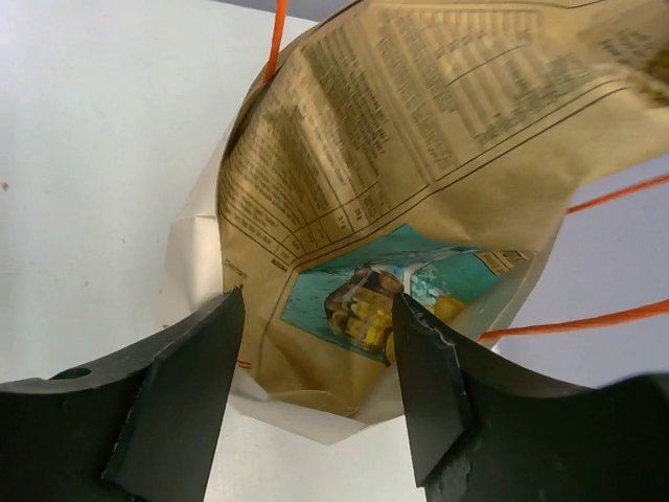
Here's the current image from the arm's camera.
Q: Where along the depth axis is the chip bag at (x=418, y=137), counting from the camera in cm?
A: Roughly 13.9 cm.
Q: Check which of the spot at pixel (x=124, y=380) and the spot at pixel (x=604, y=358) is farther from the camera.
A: Probably the spot at pixel (x=604, y=358).
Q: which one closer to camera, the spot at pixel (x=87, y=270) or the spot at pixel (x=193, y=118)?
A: The spot at pixel (x=87, y=270).
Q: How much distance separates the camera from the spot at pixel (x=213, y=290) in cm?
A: Estimated at 13.5 cm.
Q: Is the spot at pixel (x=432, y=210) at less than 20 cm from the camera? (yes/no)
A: yes
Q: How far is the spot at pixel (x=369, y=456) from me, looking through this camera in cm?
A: Looks like 39.7 cm.
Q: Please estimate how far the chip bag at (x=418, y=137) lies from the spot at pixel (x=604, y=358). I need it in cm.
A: Best guess: 37.9 cm.
